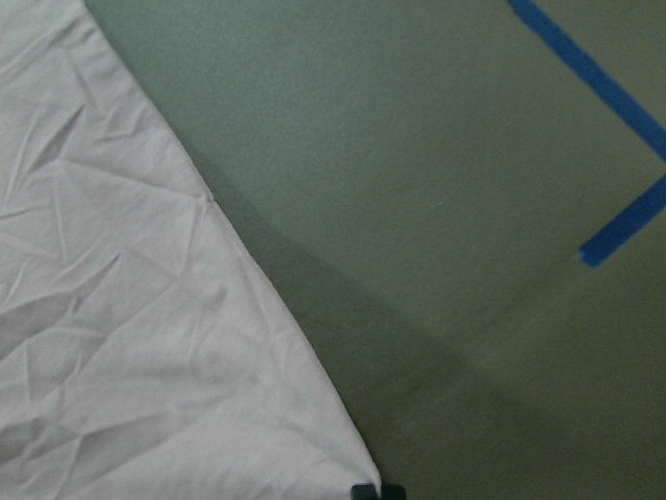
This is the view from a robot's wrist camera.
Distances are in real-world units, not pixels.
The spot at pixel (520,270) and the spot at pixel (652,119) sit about 9 cm from each other.
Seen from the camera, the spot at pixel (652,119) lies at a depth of 22 cm.
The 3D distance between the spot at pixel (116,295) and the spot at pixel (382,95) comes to 16 cm.
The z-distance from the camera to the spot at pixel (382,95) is 24 cm.
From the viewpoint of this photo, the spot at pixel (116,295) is 23 cm away.
